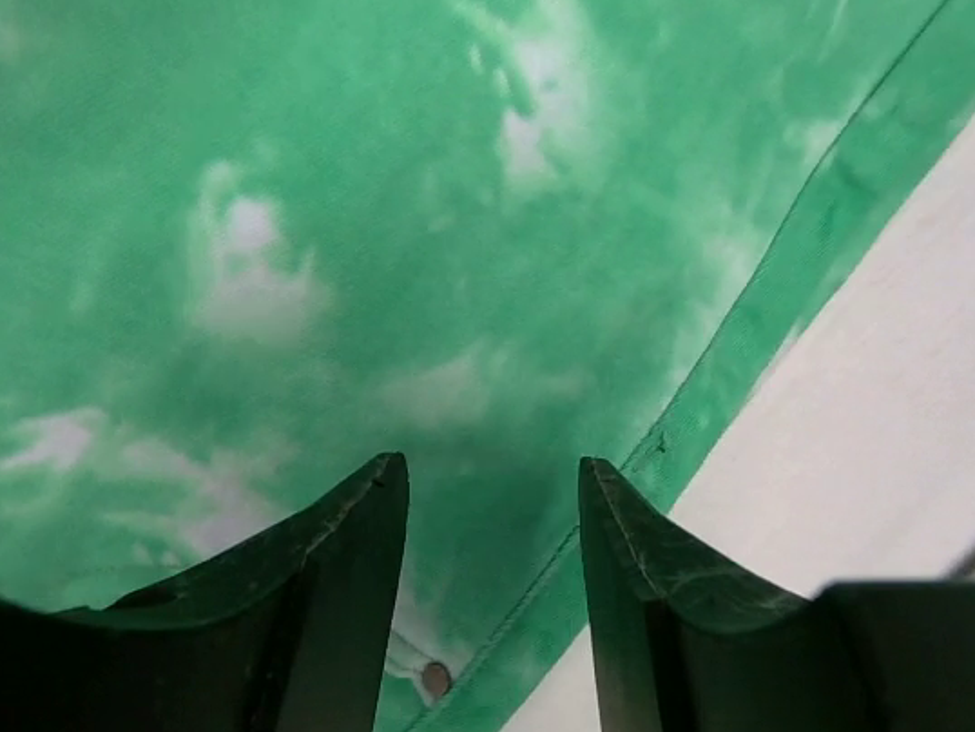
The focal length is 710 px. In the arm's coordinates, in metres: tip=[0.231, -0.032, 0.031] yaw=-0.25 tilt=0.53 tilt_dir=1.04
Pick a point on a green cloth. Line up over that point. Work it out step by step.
Green cloth: pixel (495, 216)
Going straight down, the gripper lands at: (480, 436)
Gap right in the picture ≈ 0.004 m
Gap up in the picture ≈ 0.050 m
Picture right, in the arm's axes = (cos(yaw), sin(yaw)) = (cos(-0.25), sin(-0.25)) = (0.969, -0.247)
Picture up, in the arm's axes = (-sin(yaw), cos(yaw)) = (0.247, 0.969)
Move = gap right × picture right + gap up × picture up = 0.004 × (0.969, -0.247) + 0.050 × (0.247, 0.969) = (0.016, 0.047) m
Target = tip + move = (0.231, -0.032) + (0.016, 0.047) = (0.247, 0.015) m
Length of the move = √(0.016² + 0.047²) = 0.050 m
Lined up to begin with (within 0.02 m)? 0.050 ≥ 0.02, so no
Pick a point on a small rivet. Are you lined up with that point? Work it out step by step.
Small rivet: pixel (434, 676)
Going straight down, the gripper lands at: (480, 436)
Gap right in the picture ≈ -0.014 m
Gap up in the picture ≈ -0.071 m
Picture right, in the arm's axes = (cos(yaw), sin(yaw)) = (cos(-0.25), sin(-0.25)) = (0.969, -0.247)
Picture up, in the arm's axes = (-sin(yaw), cos(yaw)) = (0.247, 0.969)
Move = gap right × picture right + gap up × picture up = -0.014 × (0.969, -0.247) + (-0.071) × (0.247, 0.969) = (-0.031, -0.065) m
Target = tip + move = (0.231, -0.032) + (-0.031, -0.065) = (0.200, -0.097) m
Length of the move = √((-0.031)² + (-0.065)²) = 0.072 m
Lined up (within 0.02 m)? 0.072 ≥ 0.02, so no
